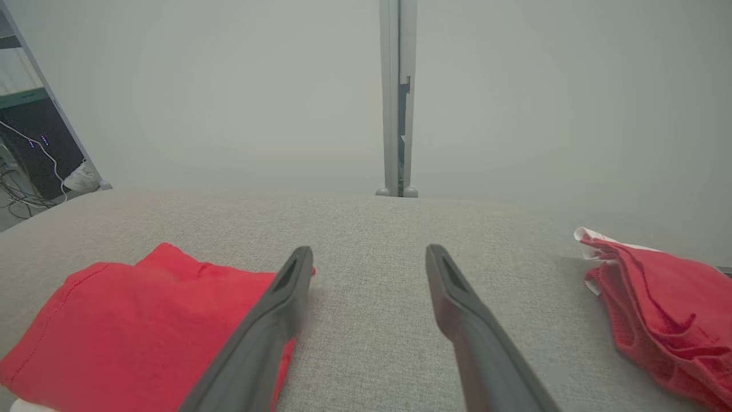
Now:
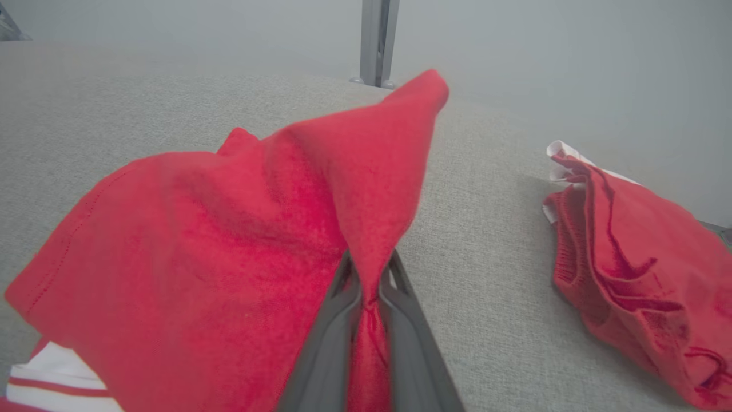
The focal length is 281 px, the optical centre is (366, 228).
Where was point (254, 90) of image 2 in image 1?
[319, 214]
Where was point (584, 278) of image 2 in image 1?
[642, 339]
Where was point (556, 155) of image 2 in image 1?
[583, 239]
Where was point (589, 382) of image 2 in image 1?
out of view
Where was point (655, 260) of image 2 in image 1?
[695, 314]
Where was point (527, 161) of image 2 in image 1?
[557, 244]
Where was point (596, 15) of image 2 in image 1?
[575, 117]
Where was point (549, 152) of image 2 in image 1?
[576, 237]
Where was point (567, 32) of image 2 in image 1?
[554, 132]
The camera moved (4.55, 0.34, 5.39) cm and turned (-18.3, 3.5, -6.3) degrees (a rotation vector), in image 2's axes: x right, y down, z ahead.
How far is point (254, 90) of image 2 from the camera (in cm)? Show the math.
Match in image 1: (319, 214)
Lens distortion: small
Without the rotation = (319, 214) rotated by (18.3, -3.5, 6.3) degrees = (304, 112)
Parallax in x = 304 - 254 = 50 px
Pixels from centre = 304 - 366 = -62 px
Depth = (focal length × move right - pixels from centre × move ahead) / parallax = (281 × 4.55 - (-62) × 5.39) / 50 = (1278.55 - (-334.18)) / 50 = 1612.73 / 50 = 32.3 cm
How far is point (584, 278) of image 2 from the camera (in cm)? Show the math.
Match in image 1: (642, 339)
Lens distortion: too large to triangulate
Depth by eye ≈ 16.7 cm
